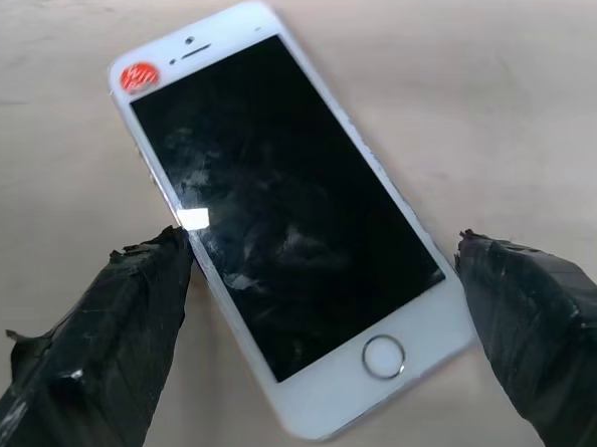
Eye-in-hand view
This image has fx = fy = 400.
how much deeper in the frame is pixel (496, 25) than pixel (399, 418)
About 0.046 meters
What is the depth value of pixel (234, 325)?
About 0.099 meters
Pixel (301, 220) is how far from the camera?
About 0.102 meters
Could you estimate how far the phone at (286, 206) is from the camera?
About 0.104 meters
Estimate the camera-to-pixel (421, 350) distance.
About 0.100 meters
